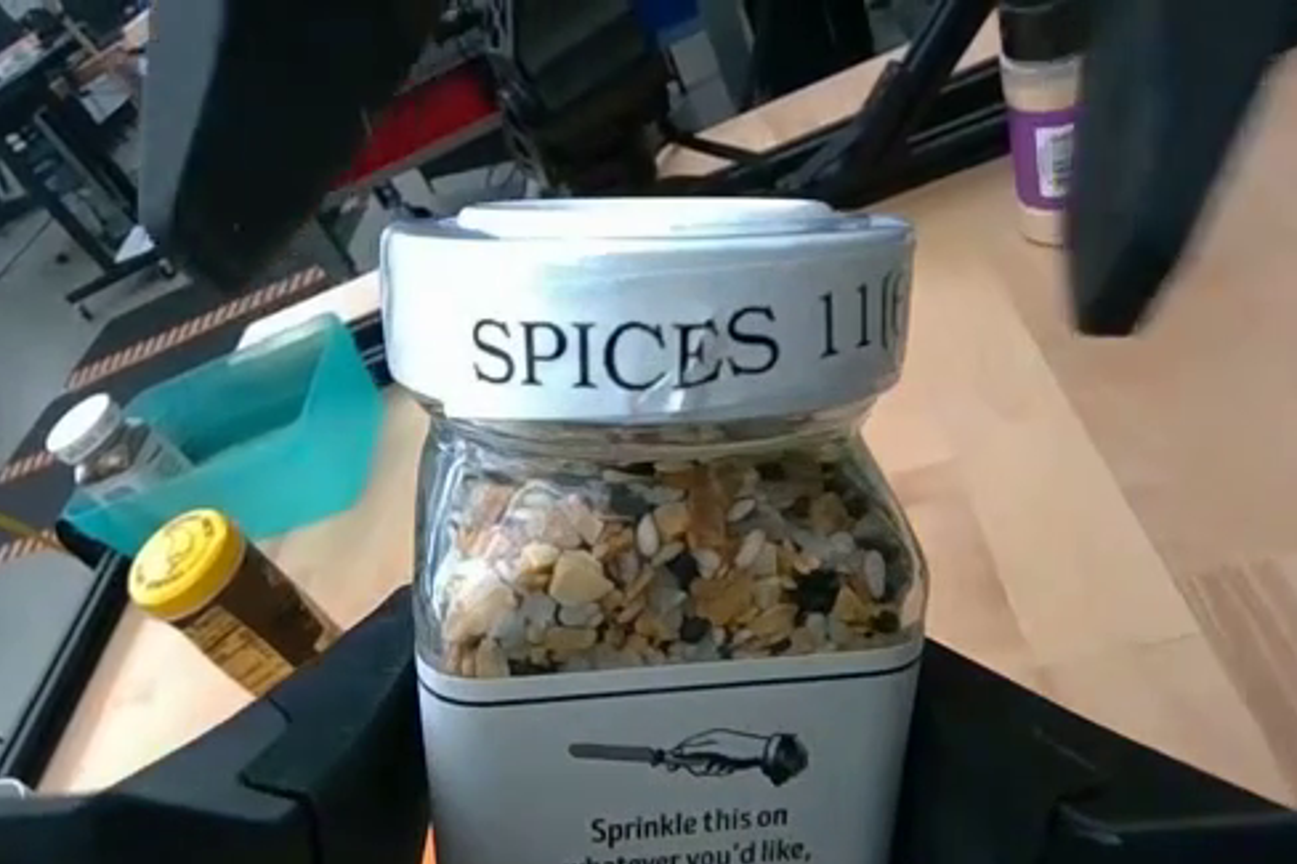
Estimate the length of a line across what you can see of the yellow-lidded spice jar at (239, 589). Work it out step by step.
Real size ≈ 4.3 cm
Edges: (192, 638), (269, 560)
Apparent size = √((269 - 192)² + (638 - 560)²) = 110 px
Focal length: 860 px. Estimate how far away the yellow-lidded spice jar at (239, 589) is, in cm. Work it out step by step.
Depth = focal length × real size / apparent size = 860 × 4.3 / 110 = 33.6 cm
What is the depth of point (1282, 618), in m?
0.252
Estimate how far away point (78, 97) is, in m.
3.941
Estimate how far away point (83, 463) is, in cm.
50.0
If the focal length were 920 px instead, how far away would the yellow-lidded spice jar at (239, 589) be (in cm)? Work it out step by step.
Depth = focal length × real size / apparent size = 920 × 4.3 / 110 = 36.0 cm
